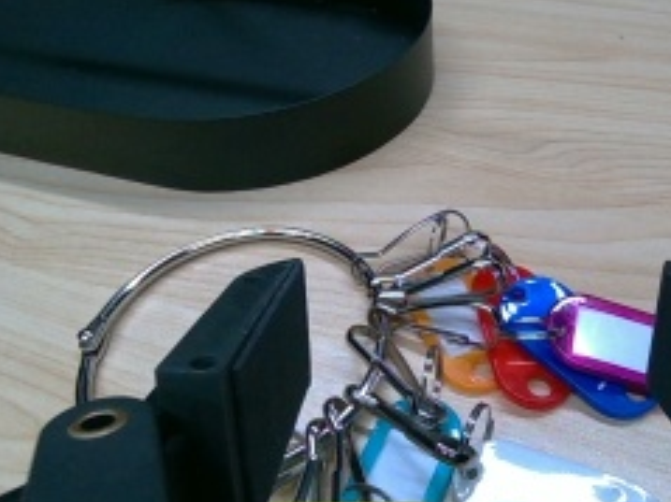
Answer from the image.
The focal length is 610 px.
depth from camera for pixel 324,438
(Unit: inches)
5.7 in

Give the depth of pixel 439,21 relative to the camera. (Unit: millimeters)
307 mm

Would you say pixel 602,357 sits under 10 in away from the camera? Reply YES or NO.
YES

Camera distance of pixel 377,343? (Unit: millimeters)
162 mm

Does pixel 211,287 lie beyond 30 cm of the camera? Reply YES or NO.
NO

